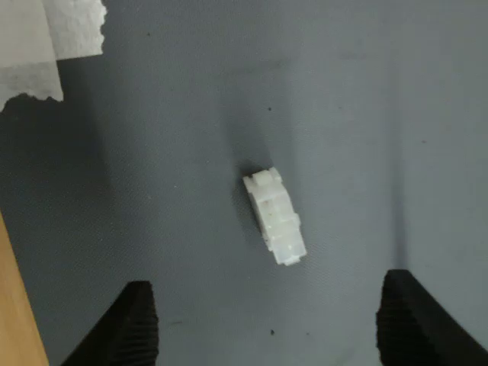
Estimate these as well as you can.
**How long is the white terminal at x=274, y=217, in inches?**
Approx. 1.2 inches

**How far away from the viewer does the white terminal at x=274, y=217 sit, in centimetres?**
Approx. 13.9 centimetres

